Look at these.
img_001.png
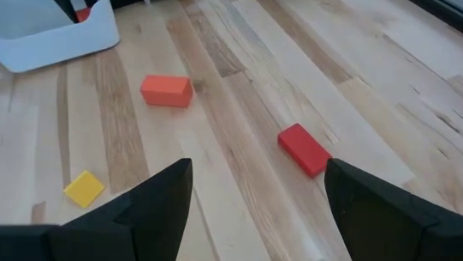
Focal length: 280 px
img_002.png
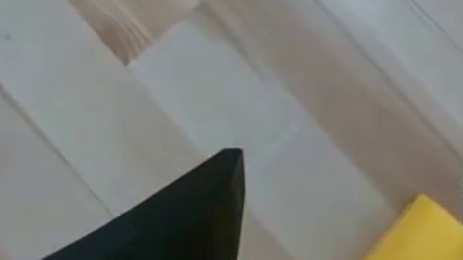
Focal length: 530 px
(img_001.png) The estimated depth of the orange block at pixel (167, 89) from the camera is 36.2 centimetres.
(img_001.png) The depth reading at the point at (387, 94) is 35.5 centimetres.
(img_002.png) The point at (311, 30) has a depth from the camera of 21.9 centimetres.
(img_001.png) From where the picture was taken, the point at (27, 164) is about 35.4 centimetres away.
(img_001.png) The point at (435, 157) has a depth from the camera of 29.8 centimetres.
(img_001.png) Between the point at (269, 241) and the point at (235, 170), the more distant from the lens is the point at (235, 170).
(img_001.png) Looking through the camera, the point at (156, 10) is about 53.4 centimetres away.
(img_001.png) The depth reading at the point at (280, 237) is 27.0 centimetres.
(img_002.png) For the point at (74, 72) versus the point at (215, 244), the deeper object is the point at (74, 72).
